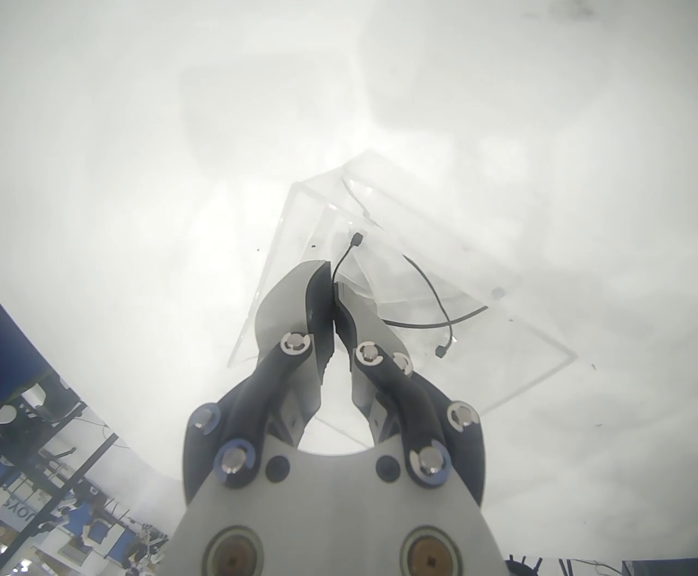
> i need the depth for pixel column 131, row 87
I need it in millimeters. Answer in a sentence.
The z-distance from the camera to pixel column 131, row 87 is 107 mm.
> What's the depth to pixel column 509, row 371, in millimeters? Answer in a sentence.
The estimated depth of pixel column 509, row 371 from the camera is 132 mm.
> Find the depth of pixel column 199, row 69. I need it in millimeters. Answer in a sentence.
The estimated depth of pixel column 199, row 69 from the camera is 97 mm.
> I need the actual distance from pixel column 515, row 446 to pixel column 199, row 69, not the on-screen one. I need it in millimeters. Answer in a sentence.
The vector from pixel column 515, row 446 to pixel column 199, row 69 has a length of 260 mm.
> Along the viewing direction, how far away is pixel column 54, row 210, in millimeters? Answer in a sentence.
From the viewpoint of this photo, pixel column 54, row 210 is 161 mm away.
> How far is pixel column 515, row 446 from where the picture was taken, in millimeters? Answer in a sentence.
Relative to the camera, pixel column 515, row 446 sits at a depth of 160 mm.
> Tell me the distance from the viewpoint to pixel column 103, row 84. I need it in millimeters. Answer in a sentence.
As far as I can tell, pixel column 103, row 84 is 109 mm from the camera.
